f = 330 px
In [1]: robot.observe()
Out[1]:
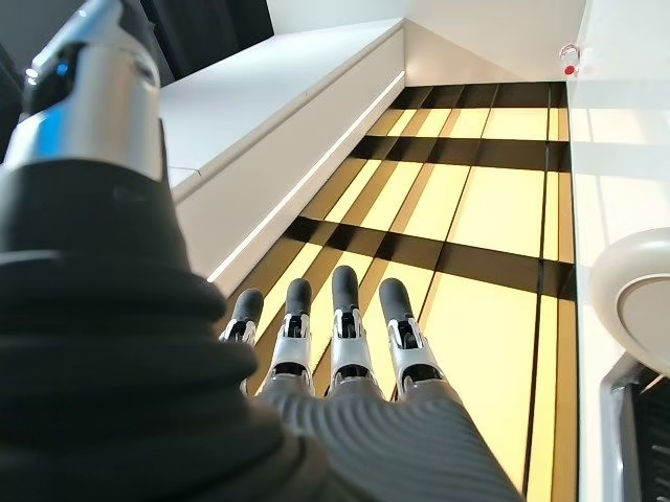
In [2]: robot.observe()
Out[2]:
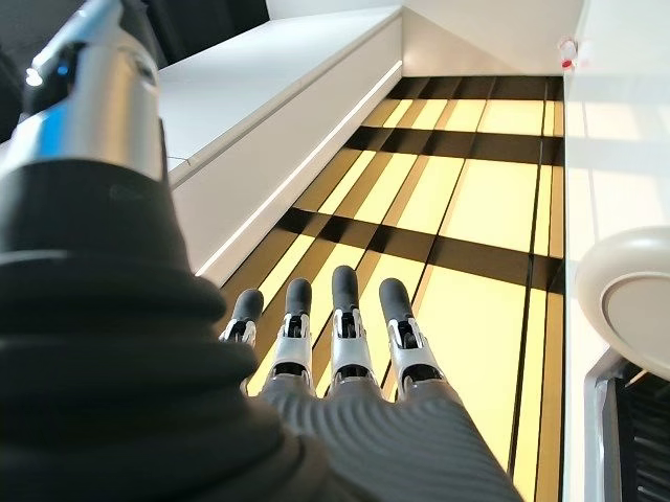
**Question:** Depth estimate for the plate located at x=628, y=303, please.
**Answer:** It's roughly 349 mm from the lens.

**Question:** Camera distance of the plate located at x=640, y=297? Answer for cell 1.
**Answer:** The depth is 341 mm.

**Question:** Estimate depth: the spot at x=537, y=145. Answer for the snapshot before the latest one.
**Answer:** It's 1197 mm away.

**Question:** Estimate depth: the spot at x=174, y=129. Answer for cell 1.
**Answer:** Looks like 980 mm.

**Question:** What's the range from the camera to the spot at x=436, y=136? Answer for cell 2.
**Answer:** Looks like 1324 mm.

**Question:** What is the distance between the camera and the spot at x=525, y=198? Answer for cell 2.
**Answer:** Maybe 996 mm.

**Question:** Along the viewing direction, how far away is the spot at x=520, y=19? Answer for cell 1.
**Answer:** 1411 mm or so.

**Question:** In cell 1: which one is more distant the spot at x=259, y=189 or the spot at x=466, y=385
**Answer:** That's the spot at x=259, y=189.

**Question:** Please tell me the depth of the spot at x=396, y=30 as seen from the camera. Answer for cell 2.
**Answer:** Maybe 1586 mm.

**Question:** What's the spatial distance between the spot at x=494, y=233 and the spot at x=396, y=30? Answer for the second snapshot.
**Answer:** Roughly 1188 mm.

